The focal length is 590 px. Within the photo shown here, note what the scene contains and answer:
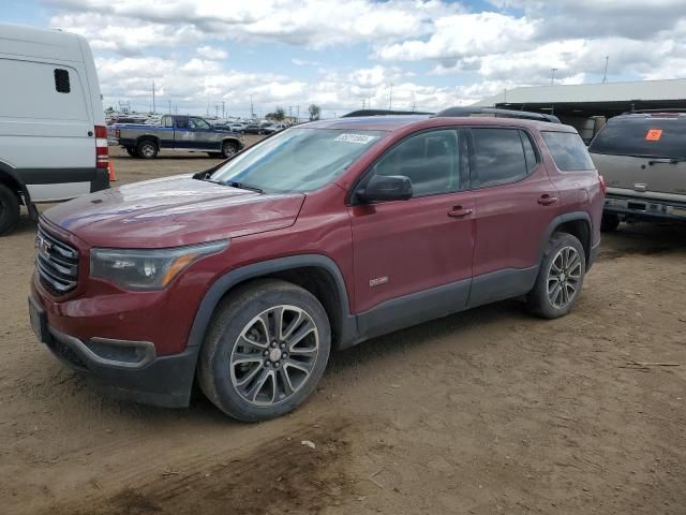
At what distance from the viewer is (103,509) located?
2.64m

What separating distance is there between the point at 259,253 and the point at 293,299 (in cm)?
35

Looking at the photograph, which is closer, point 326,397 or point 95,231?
point 95,231

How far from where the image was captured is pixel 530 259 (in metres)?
4.87

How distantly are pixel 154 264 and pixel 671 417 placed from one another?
314 cm

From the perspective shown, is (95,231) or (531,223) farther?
(531,223)

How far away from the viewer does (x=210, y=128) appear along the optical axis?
24094 millimetres

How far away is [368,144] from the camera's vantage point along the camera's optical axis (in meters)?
3.94

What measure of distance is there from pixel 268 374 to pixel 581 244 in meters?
3.46

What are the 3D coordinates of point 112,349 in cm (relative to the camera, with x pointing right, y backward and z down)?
(-117, -301, 46)

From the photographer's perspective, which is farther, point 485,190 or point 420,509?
point 485,190

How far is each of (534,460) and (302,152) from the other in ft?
8.11

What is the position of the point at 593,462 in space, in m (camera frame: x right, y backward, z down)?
(1.30, -3.09, 1.07)

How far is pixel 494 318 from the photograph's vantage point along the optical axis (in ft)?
17.5

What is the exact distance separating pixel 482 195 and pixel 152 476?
9.54 feet

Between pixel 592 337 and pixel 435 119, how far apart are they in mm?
2256

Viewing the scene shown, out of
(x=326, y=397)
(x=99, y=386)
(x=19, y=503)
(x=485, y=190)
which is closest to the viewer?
(x=19, y=503)

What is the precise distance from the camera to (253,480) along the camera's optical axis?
2865 millimetres

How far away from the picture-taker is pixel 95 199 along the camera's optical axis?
382cm

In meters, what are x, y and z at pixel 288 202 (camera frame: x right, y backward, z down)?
(-0.31, -3.46, -0.32)

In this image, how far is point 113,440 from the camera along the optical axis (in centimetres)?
320

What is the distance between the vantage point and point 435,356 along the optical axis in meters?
4.43

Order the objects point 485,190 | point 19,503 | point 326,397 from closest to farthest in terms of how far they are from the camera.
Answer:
point 19,503
point 326,397
point 485,190
